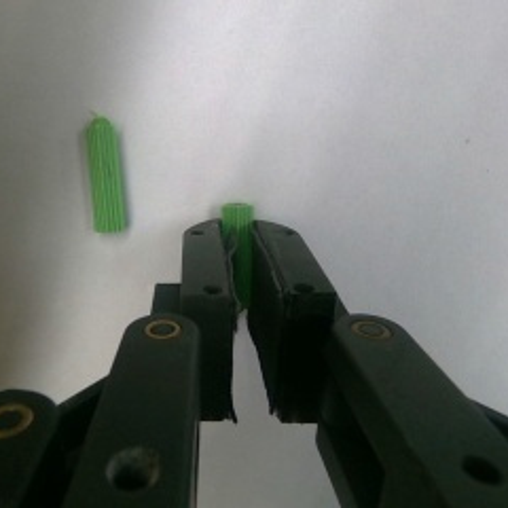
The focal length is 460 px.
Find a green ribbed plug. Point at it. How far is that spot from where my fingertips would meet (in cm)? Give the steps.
Where the fingertips would meet: at (231, 262), depth ≈ 11.2 cm
Green ribbed plug: at (106, 195), depth ≈ 10.8 cm
Ahead = object depth - fingertip depth = 10.8 - 11.2 = -0.4 cm
Right of the fingertips ≈ -3.0 cm
Down from the fingertips ≈ -1.6 cm
Straight-line distance = √(ahead² + right² + down²) = √((-0.4)² + (-3.0)² + (-1.6)²) = 3.4 cm
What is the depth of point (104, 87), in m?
0.105
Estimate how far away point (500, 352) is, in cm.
11.2
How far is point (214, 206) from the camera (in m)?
0.109
